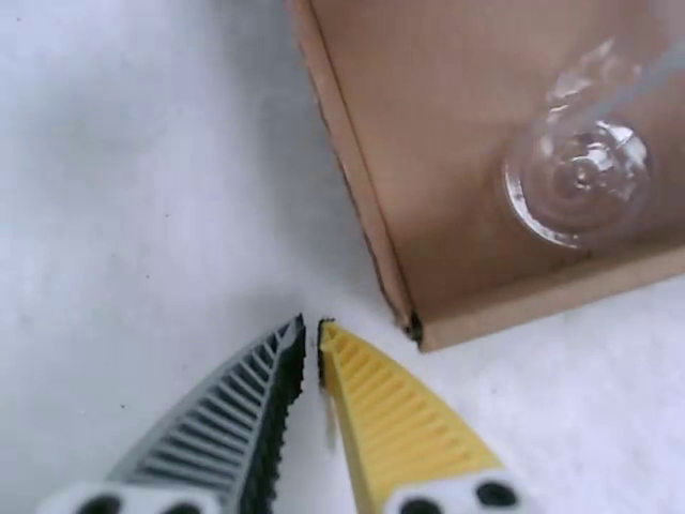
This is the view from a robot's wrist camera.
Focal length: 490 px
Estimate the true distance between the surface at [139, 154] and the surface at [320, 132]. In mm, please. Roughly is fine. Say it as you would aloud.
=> fifty-nine millimetres
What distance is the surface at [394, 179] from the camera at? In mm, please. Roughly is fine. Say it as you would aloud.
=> one hundred forty-eight millimetres
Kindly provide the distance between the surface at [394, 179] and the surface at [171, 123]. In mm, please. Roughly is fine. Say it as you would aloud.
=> seventy-three millimetres
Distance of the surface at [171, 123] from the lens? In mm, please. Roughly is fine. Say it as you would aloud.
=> one hundred fifty-five millimetres
